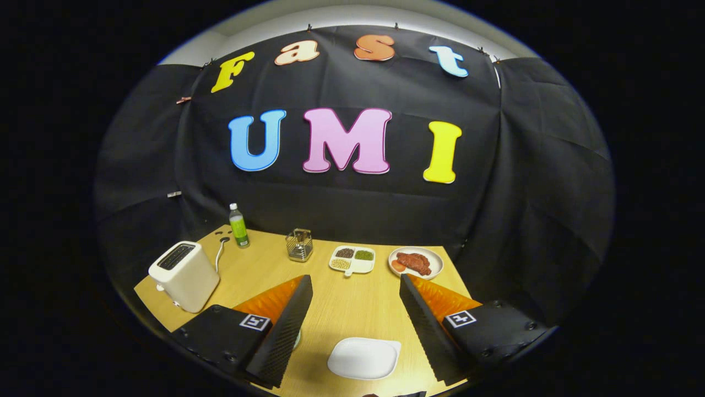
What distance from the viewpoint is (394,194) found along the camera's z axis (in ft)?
2.53

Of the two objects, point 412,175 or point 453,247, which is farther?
point 453,247

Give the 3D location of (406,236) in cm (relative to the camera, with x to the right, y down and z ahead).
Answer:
(23.4, 16.8, 83.5)

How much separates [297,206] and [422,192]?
0.57 metres

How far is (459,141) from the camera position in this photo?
67.4 centimetres

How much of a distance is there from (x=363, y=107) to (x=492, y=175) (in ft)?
2.33

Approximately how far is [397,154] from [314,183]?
0.38 metres

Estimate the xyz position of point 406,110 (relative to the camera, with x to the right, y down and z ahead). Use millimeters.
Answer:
(201, -455, 638)

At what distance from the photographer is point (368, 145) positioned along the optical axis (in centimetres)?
69.8

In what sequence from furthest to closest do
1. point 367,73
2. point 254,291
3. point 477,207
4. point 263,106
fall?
1. point 477,207
2. point 263,106
3. point 367,73
4. point 254,291

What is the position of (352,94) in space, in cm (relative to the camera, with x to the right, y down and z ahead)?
(-2.2, -53.2, 62.0)

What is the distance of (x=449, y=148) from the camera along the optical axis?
2.251ft

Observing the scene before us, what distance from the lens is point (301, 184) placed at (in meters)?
0.77

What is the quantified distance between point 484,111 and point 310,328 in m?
1.17

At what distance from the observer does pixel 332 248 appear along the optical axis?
0.72 metres

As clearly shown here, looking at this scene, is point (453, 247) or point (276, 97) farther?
point (453, 247)

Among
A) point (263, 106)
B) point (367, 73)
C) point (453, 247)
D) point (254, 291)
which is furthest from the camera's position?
point (453, 247)

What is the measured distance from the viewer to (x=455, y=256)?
2.905 ft

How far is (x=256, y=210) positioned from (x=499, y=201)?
3.989 ft

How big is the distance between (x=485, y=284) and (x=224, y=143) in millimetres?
1609

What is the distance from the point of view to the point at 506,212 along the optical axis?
641mm

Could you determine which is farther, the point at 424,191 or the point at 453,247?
the point at 453,247

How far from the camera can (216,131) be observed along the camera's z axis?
0.68 metres
